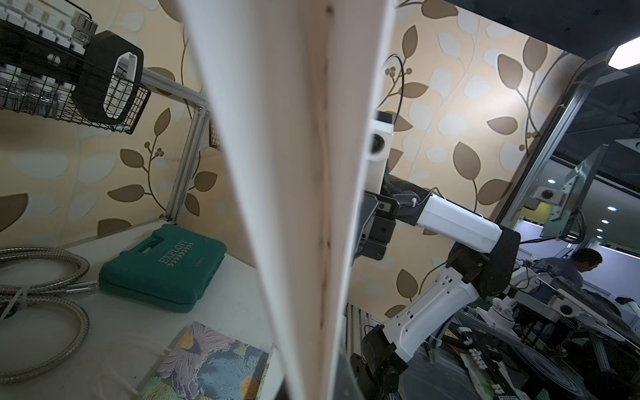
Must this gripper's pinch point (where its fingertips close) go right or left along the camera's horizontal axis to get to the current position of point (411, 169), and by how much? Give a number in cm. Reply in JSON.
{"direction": "right", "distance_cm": 29.7}

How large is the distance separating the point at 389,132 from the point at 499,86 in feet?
2.254

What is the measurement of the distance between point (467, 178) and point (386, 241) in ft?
1.901

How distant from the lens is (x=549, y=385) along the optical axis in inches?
43.02

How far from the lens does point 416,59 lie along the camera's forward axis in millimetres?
673

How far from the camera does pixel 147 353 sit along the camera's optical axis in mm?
389

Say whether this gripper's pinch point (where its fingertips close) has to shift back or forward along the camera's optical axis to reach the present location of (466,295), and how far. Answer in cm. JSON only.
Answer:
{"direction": "forward", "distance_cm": 32.3}

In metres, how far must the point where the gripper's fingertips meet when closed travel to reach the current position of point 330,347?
0.025

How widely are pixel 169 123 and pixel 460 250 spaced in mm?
830

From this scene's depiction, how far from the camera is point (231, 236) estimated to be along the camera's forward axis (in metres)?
0.838

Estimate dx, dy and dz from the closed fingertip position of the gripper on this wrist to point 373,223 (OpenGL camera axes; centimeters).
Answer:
(6.4, 2.3, -17.1)

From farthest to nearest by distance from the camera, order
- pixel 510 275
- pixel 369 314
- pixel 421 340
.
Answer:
pixel 369 314 → pixel 421 340 → pixel 510 275

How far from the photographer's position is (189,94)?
0.675m

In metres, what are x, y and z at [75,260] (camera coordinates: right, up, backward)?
(-0.509, -0.120, -0.466)

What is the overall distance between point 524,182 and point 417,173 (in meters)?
0.295

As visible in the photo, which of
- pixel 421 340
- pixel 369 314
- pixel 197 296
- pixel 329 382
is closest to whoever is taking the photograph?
pixel 329 382

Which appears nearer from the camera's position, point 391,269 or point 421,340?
point 421,340

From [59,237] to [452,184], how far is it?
3.427 feet

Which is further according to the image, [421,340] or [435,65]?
[435,65]

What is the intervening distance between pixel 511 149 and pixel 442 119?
8.66 inches

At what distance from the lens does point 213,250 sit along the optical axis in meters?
0.642

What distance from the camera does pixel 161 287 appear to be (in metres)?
0.464

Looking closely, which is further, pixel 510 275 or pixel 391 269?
pixel 391 269

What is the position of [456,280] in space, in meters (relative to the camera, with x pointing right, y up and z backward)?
(0.265, -0.146, -0.430)

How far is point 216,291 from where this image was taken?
1.923 feet

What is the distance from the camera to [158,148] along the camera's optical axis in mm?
677

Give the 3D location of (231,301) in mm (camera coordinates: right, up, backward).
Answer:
(-225, -247, -577)
